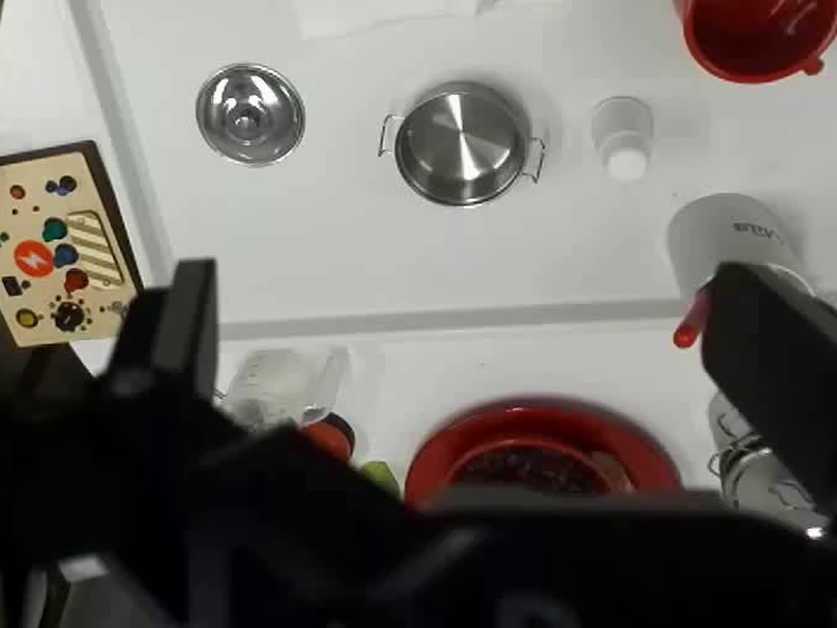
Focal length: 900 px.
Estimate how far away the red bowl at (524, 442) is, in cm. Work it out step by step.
Physical size ~ 22.3 cm
Edges: (415, 453), (658, 440)
Size in pixels = sqrt((658 - 415)**2 + (453 - 440)**2) = 243 px
Distance = focal length * physical size / size in pixels = 900 * 22.3 / 243 = 82.6 cm
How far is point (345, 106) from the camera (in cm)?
73.8
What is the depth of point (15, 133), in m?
0.825
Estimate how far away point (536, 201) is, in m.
0.741
